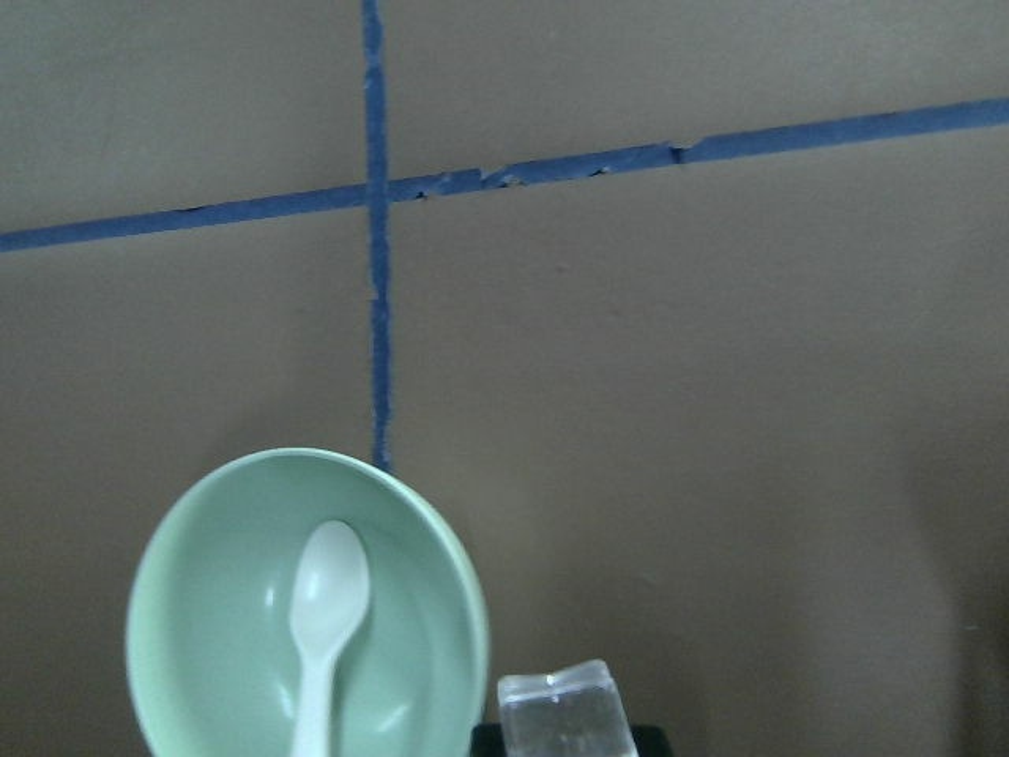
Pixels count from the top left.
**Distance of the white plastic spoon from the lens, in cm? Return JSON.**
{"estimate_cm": 28.9}

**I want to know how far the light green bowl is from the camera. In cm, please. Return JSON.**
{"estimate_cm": 28.5}

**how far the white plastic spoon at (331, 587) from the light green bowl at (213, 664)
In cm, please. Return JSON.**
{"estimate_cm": 5.4}

